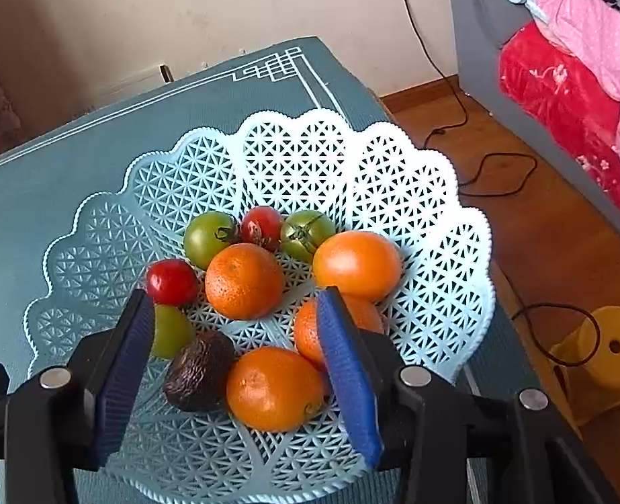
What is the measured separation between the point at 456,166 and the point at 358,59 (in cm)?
53.6

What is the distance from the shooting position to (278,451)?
0.148 meters

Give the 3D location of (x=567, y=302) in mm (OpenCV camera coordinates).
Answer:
(665, 151, 909)

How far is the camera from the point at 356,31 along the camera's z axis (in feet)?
4.394

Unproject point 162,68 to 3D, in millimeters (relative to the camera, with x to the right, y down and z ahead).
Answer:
(-494, -625, 1244)

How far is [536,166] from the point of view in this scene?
1.229 metres

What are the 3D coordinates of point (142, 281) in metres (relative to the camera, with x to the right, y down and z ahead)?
(-0.095, 0.019, 0.224)

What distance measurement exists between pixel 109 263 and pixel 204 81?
308 mm

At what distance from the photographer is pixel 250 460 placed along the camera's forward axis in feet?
0.466

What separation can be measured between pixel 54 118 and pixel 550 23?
171.7 centimetres

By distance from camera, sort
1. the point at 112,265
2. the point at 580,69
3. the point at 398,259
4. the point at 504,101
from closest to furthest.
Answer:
the point at 398,259, the point at 112,265, the point at 580,69, the point at 504,101

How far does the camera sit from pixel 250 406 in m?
0.154

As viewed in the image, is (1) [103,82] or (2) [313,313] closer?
(2) [313,313]

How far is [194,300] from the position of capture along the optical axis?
224mm

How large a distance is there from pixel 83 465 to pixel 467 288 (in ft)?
0.473

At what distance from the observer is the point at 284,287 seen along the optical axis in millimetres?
205

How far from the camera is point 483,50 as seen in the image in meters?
1.284

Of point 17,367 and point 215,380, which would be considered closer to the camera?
point 215,380

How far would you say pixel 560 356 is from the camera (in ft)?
2.438

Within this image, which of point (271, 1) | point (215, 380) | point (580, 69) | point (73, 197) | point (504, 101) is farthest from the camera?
point (504, 101)

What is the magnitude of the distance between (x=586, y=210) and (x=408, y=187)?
46.37 inches

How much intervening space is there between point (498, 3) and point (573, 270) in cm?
87.9
